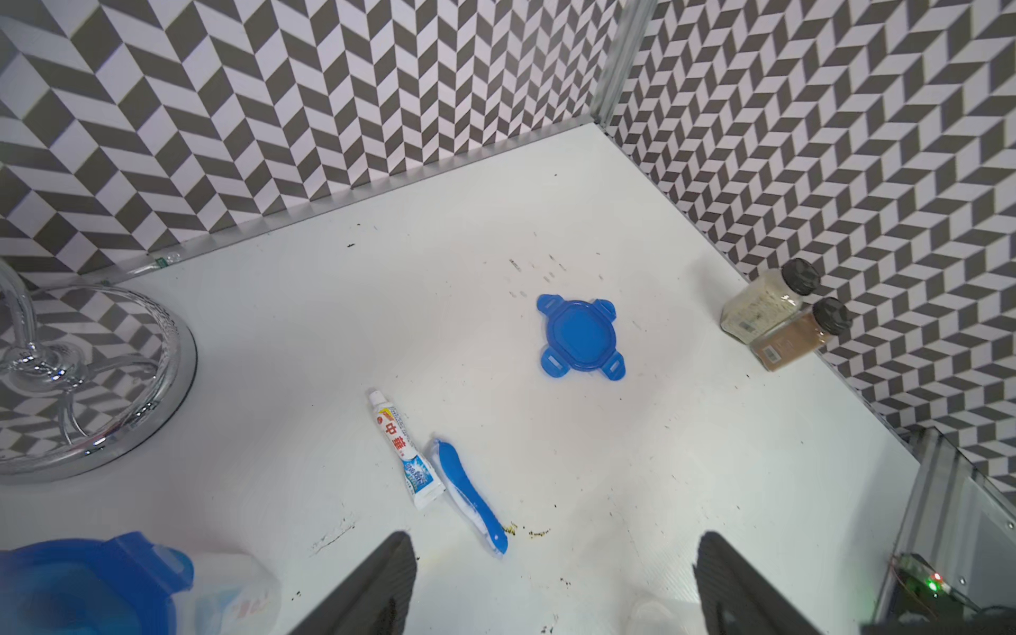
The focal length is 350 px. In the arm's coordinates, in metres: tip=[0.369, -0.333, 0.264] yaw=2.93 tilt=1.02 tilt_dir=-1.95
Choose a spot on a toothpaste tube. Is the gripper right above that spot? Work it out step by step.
Toothpaste tube: pixel (425, 486)
Going straight down, the gripper lands at: (463, 555)
Gap right in the picture: about -0.038 m
Gap up in the picture: about 0.048 m
Picture right, in the arm's axes = (cos(yaw), sin(yaw)) = (cos(2.93), sin(2.93)) = (-0.978, 0.210)
Picture up, in the arm's axes = (-sin(yaw), cos(yaw)) = (-0.210, -0.978)
Move = gap right * picture right + gap up * picture up = -0.038 * (-0.978, 0.210) + 0.048 * (-0.210, -0.978) = (0.027, -0.055) m
Target = tip + move = (0.369, -0.333) + (0.027, -0.055) = (0.396, -0.388) m
Length of the move = sqrt(0.027^2 + (-0.055)^2) = 0.061 m
Lined up (within 0.02 m)? 0.061 >= 0.02, so no
